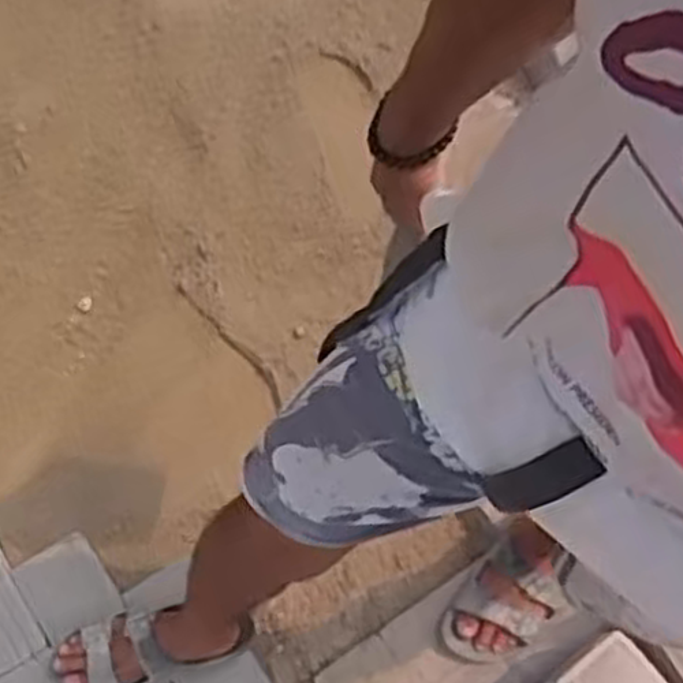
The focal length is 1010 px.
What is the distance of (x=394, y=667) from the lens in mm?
1241

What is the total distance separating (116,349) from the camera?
53.78 inches

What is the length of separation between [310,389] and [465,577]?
635 millimetres

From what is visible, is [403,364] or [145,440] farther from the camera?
[145,440]

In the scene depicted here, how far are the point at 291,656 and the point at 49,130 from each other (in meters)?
0.814

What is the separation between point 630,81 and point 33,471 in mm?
1136

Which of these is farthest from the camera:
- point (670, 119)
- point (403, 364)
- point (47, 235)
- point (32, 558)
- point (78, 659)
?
point (47, 235)

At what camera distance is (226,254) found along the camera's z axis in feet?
4.666

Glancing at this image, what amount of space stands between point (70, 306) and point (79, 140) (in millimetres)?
253

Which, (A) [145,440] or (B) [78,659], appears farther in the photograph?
(A) [145,440]

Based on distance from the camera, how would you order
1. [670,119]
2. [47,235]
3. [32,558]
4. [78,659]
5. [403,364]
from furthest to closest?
[47,235] → [32,558] → [78,659] → [403,364] → [670,119]

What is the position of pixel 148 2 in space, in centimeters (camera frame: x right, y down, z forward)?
(-29.1, -50.4, 152.3)

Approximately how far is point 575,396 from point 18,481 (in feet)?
3.170

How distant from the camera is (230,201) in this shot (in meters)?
1.442

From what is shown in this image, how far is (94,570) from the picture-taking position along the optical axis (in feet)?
4.086

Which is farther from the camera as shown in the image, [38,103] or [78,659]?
[38,103]

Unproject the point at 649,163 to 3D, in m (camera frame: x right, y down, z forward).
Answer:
(0.079, -0.046, 0.283)

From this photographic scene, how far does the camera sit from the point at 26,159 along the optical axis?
4.685 feet

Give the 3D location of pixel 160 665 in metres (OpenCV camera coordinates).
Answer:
(-0.210, 0.378, 1.136)

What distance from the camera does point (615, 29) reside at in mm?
276

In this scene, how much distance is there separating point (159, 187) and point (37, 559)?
0.552 metres

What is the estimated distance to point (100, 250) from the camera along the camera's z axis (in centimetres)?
140.5

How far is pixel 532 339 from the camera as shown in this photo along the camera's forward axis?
48.2cm
